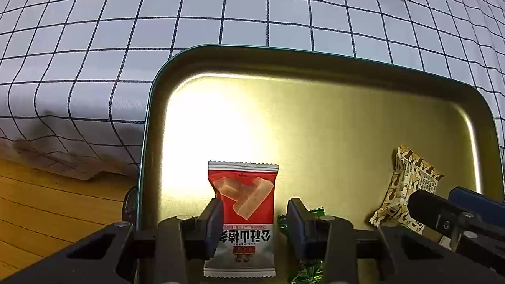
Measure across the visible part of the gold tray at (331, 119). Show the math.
Physical span ≈ 11.2 cm
Opposite edges: (321, 206), (322, 54)
Span in the image = √((322 - 321)² + (206 - 54)²) = 152 px
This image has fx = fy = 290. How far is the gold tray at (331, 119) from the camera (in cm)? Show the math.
Depth = focal length · physical span / span in the image = 290 · 11.2 / 152 = 21.4 cm
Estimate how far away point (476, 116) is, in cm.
23.4
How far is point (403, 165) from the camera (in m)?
0.207
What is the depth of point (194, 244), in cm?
9.6
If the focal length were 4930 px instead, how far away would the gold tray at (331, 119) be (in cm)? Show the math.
Depth = focal length · physical span / span in the image = 4930 · 11.2 / 152 = 363.3 cm
